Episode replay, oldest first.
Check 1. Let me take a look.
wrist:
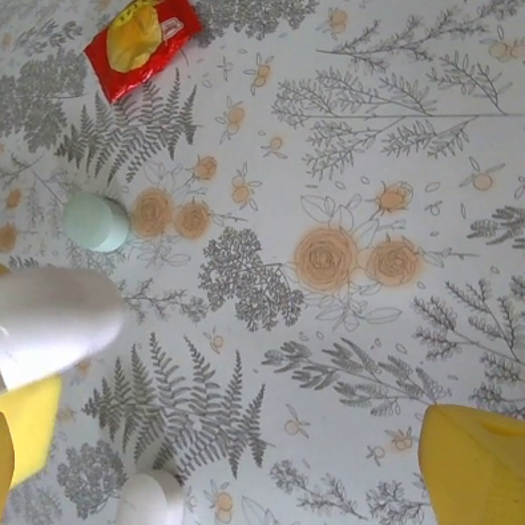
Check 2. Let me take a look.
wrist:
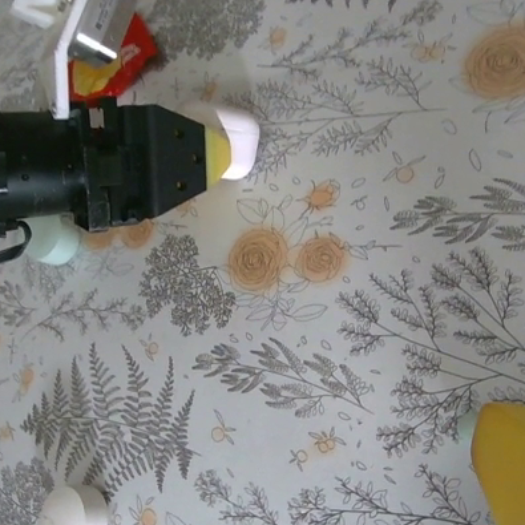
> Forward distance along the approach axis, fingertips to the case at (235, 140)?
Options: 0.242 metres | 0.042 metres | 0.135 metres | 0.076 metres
0.242 metres
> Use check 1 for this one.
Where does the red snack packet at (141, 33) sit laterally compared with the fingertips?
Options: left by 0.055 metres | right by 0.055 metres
left by 0.055 metres
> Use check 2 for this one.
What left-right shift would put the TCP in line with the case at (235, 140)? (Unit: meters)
Right by 0.017 metres.
